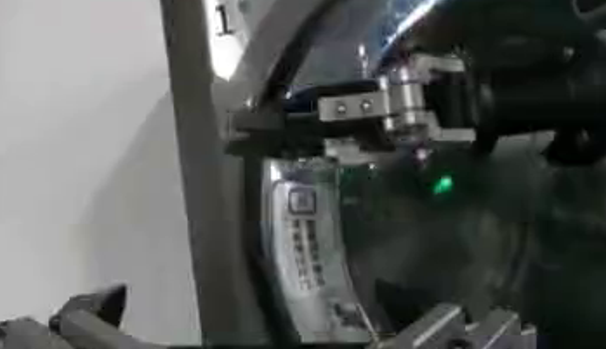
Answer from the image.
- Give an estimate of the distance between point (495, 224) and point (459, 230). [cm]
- It comes to 3.9 cm.
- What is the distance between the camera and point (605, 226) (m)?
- I'd say 0.624 m.
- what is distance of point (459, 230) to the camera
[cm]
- About 61.3 cm.
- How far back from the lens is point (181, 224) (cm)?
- About 116.7 cm from the camera.
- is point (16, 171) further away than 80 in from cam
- No
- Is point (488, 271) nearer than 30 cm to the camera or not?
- No
